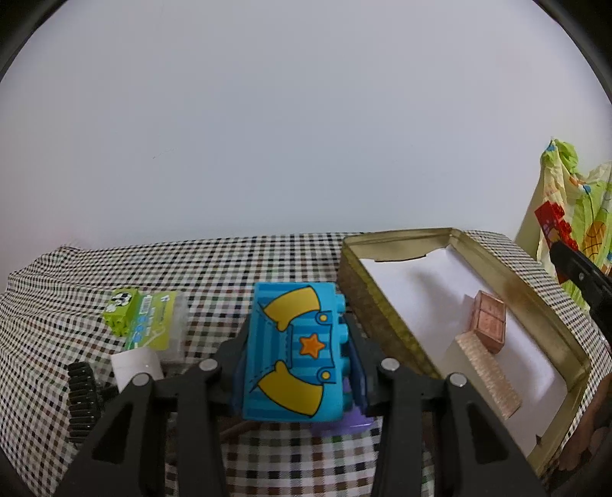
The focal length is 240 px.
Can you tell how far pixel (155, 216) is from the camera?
12.0 in
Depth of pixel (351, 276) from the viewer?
8.4 in
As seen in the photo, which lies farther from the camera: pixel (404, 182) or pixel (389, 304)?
Pixel (404, 182)
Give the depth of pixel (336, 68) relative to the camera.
8.8 in
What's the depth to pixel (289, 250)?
12.0 in
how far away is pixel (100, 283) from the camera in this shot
8.9 in
